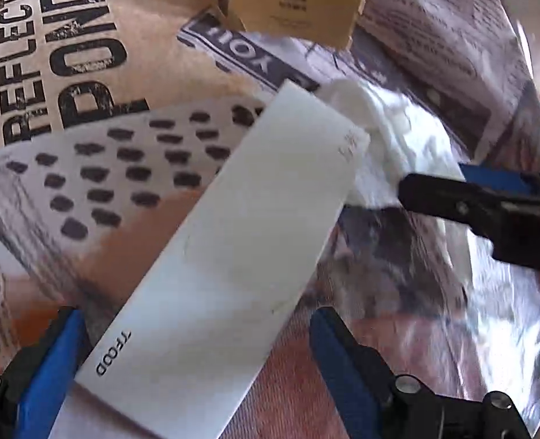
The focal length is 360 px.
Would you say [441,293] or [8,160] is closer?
[8,160]

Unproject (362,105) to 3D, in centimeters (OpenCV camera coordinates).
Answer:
(5.0, -5.9, 17.6)

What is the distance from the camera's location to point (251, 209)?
121mm

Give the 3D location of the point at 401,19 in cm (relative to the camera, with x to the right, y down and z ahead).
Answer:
(11.2, -15.4, 23.7)

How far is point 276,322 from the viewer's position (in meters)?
0.109

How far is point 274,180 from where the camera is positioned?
0.128 m

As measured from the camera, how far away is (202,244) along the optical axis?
0.112 m

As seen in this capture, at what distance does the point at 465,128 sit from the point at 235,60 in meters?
0.186

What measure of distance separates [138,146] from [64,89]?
0.047 m

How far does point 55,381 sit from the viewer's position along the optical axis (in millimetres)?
71

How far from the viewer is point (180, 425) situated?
8.9 centimetres

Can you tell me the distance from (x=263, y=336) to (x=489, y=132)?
0.242m

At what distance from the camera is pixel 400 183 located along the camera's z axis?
159 millimetres

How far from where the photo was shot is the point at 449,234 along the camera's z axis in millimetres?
177

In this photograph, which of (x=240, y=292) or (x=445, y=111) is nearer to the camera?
(x=240, y=292)

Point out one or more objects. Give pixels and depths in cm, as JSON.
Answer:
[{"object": "flat white carton", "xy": [231, 264], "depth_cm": 11.2}]

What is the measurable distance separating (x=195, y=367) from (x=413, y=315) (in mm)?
111

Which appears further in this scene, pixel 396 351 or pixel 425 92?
pixel 425 92
